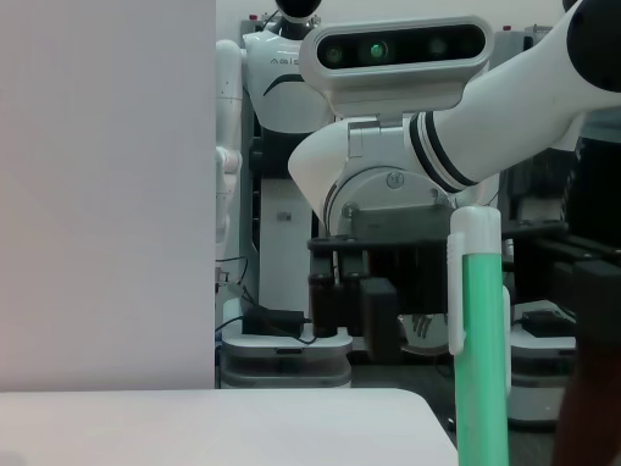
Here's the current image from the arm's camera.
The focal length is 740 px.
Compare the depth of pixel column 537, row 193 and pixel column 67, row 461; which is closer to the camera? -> pixel column 67, row 461
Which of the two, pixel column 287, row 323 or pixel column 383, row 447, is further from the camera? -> pixel column 287, row 323
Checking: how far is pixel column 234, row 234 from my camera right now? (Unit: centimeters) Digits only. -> 250
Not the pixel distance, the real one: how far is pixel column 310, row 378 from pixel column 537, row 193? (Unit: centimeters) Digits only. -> 99
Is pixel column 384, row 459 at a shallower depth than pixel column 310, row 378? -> yes
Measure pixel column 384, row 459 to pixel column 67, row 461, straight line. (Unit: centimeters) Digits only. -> 23
